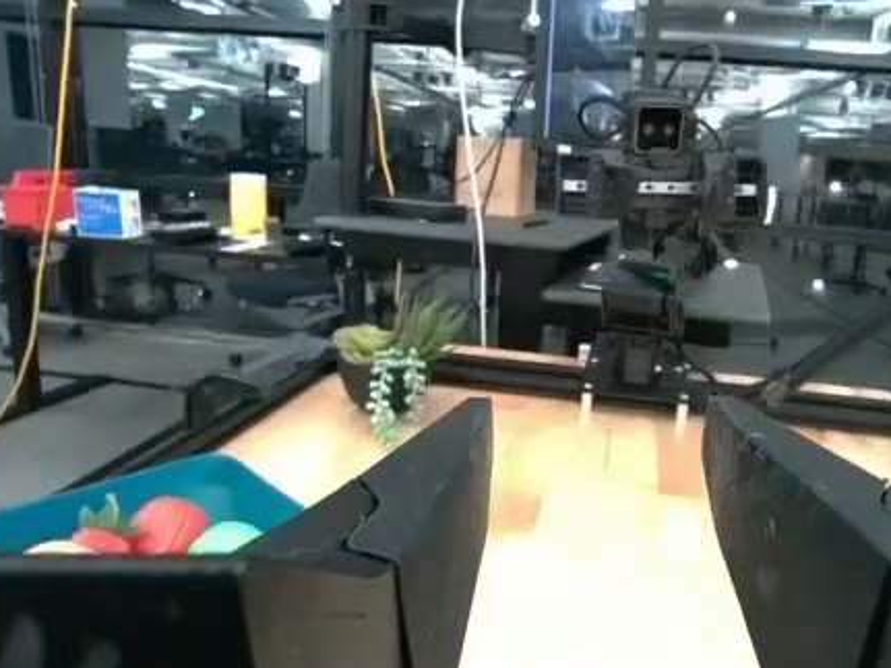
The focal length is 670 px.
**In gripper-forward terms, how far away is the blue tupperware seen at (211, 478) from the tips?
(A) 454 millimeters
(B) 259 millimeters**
(B) 259 millimeters

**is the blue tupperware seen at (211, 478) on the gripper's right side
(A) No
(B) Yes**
(A) No

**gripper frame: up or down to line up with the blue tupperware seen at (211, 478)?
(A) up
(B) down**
(B) down

